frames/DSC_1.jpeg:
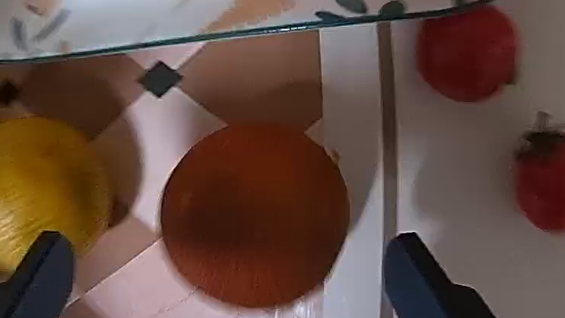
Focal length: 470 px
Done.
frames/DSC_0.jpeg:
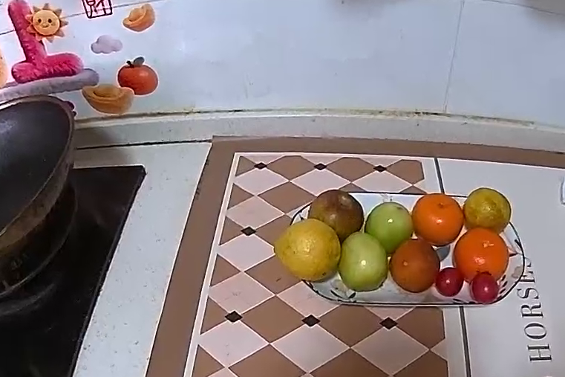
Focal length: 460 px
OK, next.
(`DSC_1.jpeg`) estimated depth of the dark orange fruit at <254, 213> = 11.2 cm.
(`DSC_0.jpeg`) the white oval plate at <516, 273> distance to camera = 46.9 cm.
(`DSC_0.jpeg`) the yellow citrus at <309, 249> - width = 6.5 cm.
